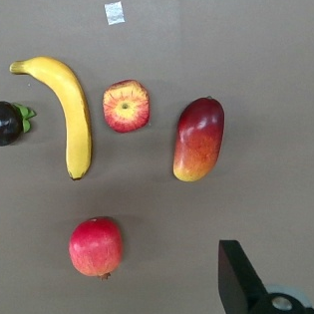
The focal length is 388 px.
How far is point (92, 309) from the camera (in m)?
0.606
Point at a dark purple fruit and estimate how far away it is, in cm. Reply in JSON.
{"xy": [1, 123], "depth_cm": 52.0}
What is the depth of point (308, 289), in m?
0.596
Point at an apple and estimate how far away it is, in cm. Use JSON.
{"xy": [125, 107], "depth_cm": 50.6}
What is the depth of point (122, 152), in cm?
57.6
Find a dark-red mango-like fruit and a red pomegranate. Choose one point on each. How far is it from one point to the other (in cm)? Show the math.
Dark-red mango-like fruit: pixel (200, 138), depth ≈ 51.6 cm
Red pomegranate: pixel (97, 247), depth ≈ 53.0 cm
Difference across the image ≈ 20.7 cm
Depth difference = 53.0 - 51.6 = 1.4 cm
Straight-line distance = sqrt(difference across the image^2 + depth difference^2) = sqrt(20.7^2 + 1.4^2) = 20.7 cm
